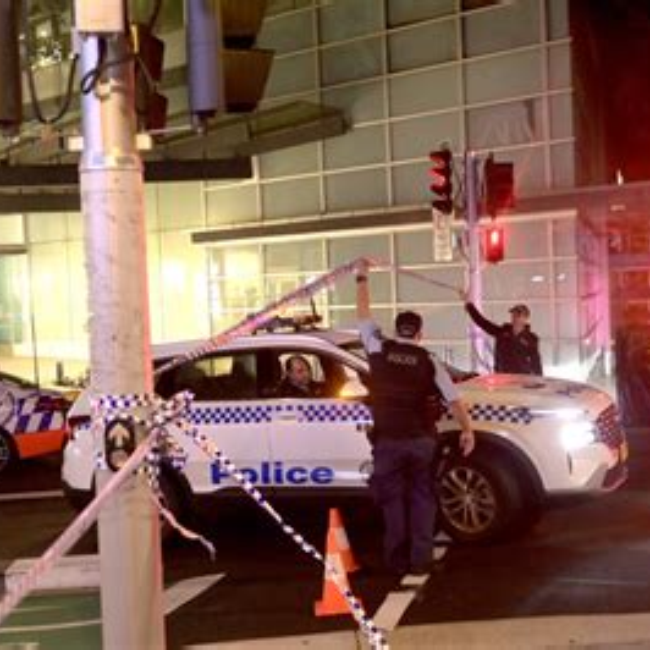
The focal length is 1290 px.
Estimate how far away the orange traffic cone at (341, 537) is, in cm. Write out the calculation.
Opposite edges: (329, 508), (351, 573)
Real size ≈ 40.3 cm
Size in the image = √((351 − 329)² + (573 − 508)²) = 69 px
Depth = focal length × real size / size in the image = 1290 × 40.3 / 69 = 753.4 cm
